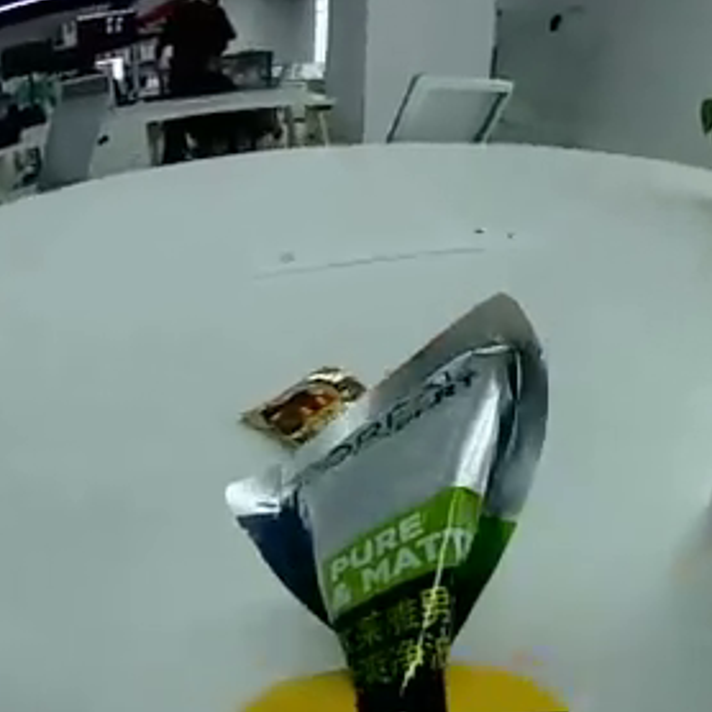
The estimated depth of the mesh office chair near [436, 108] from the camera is 106.8 cm.
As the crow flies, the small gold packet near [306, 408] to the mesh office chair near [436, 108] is 105.0 cm.
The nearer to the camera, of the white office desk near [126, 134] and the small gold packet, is the small gold packet.
